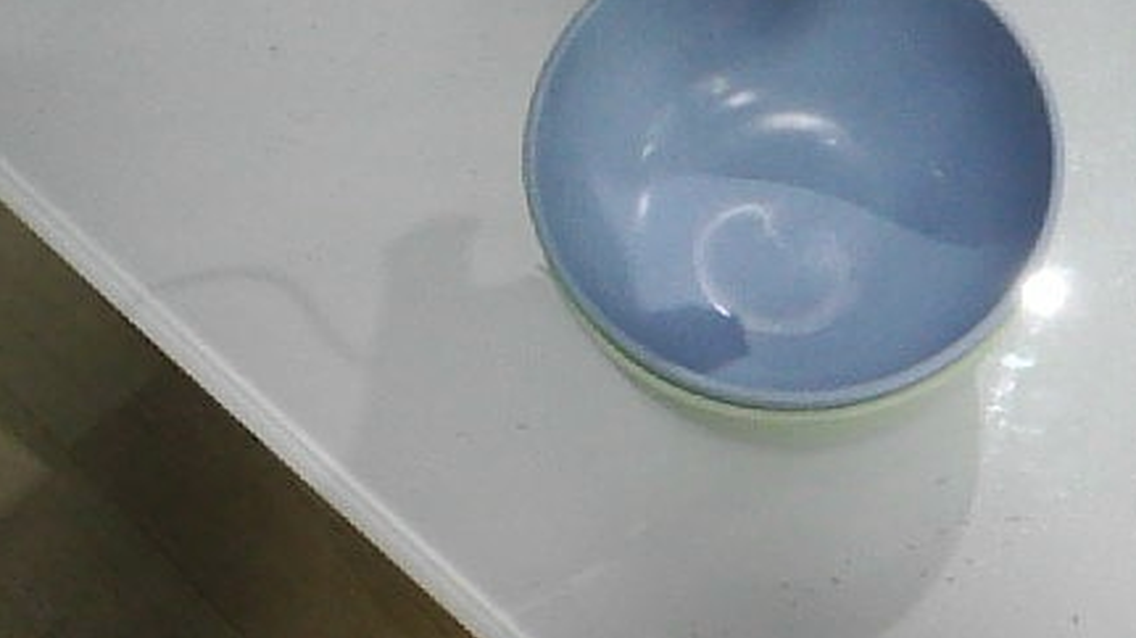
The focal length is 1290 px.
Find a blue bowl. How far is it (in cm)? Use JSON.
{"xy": [789, 164], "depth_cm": 38.4}
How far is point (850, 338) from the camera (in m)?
0.37
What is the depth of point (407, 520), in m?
0.37
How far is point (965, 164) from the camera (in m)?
0.36
